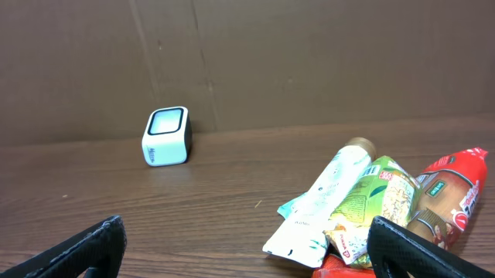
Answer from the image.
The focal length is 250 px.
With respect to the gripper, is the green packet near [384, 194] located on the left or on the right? right
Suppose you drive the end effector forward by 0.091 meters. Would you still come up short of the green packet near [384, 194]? yep
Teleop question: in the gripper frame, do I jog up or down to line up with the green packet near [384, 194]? down
